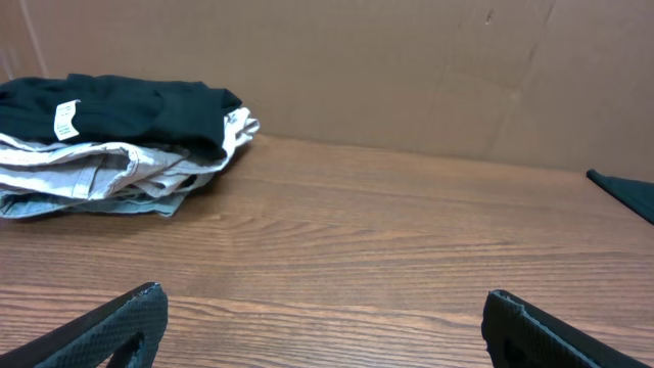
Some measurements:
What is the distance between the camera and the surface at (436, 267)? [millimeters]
369 mm
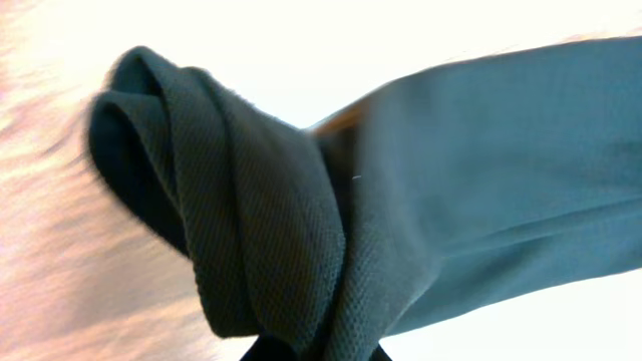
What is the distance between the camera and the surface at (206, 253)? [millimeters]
91 mm
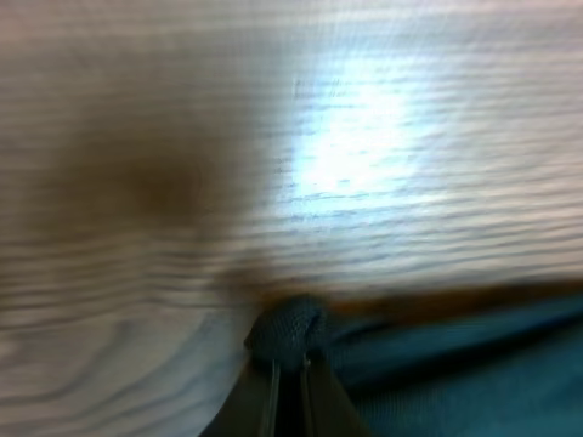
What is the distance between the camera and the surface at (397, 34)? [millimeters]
129 mm
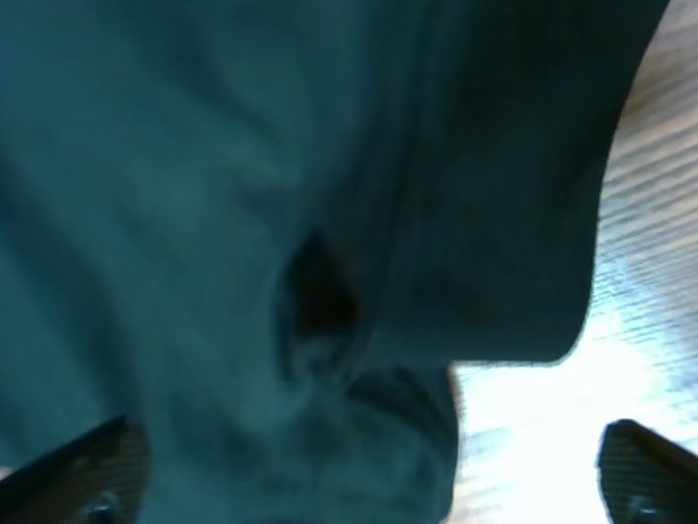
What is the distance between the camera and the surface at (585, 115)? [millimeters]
127 mm
